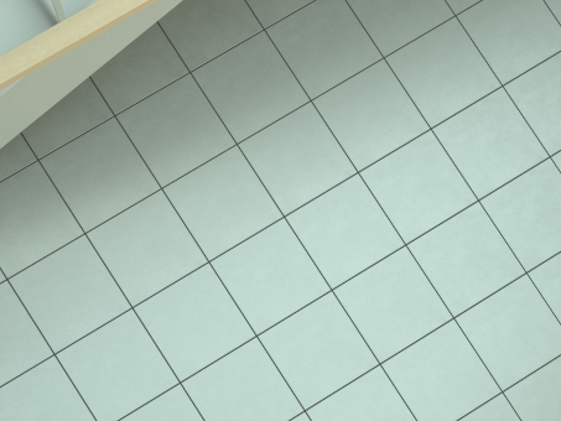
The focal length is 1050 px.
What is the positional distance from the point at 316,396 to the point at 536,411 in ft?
2.63

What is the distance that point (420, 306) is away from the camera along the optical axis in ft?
12.7

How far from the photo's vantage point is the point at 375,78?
418 cm

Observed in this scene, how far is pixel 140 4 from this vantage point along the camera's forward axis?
329 centimetres

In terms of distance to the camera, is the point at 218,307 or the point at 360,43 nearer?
the point at 218,307

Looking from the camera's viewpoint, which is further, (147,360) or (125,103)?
(125,103)

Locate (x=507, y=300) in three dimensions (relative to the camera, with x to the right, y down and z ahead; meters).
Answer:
(0.83, 0.32, 3.88)

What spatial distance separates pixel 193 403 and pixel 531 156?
156cm

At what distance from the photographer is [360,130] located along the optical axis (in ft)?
13.5

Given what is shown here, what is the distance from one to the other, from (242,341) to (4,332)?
33.2 inches

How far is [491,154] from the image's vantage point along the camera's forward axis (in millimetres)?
4081

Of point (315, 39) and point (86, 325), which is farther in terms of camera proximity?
point (315, 39)

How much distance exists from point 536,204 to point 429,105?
1.79ft

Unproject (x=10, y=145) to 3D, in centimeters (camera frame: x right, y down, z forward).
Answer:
(-98, -21, 406)

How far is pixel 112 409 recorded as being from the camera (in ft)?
12.2

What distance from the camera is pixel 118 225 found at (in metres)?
3.96

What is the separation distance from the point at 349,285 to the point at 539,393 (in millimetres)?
793

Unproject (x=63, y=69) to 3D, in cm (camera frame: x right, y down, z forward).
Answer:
(-68, -42, 359)

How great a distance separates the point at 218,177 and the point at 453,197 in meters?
0.87

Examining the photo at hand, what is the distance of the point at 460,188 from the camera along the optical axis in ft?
13.2

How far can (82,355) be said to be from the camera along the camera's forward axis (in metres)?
3.78
